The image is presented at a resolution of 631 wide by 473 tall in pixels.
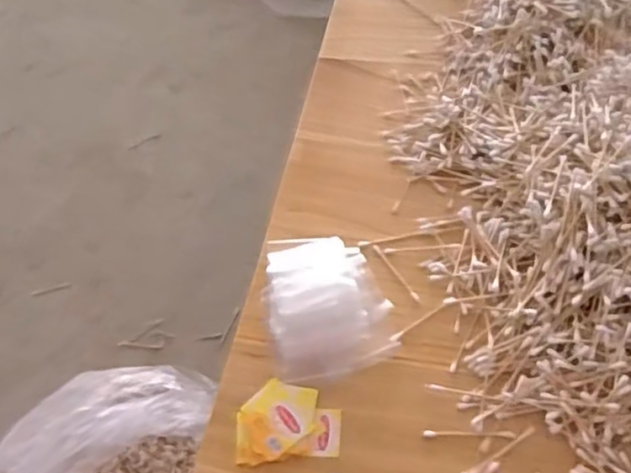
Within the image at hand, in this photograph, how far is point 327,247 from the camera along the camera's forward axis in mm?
571

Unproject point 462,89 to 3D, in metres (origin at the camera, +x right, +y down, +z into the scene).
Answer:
(0.155, -0.155, 0.667)

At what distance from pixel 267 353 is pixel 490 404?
0.608 feet

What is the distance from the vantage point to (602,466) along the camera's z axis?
0.467m

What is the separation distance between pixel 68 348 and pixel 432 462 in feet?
2.641

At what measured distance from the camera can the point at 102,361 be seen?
3.593ft

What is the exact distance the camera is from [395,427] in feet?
1.650

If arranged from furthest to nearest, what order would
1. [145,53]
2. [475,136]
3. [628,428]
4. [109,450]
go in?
[145,53] > [109,450] > [475,136] > [628,428]

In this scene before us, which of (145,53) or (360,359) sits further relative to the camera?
(145,53)

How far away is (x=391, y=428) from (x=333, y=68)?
1.312 feet

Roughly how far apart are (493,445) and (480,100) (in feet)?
1.115

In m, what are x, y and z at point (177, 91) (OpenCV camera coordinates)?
(-0.322, -0.339, 1.479)

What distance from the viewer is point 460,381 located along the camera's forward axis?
512mm

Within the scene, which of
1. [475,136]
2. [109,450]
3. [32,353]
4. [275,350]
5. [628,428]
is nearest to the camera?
[628,428]

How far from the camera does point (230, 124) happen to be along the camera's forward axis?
4.908 ft

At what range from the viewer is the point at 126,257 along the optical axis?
114.3cm

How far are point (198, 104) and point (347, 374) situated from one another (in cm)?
109.5

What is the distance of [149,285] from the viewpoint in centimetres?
113.0

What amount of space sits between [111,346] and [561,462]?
83.4cm

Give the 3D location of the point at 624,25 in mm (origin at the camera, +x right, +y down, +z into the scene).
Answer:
(321, -219, 657)

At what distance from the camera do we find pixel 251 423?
1.672 feet

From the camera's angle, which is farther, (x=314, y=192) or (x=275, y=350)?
(x=314, y=192)

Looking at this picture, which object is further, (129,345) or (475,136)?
(129,345)
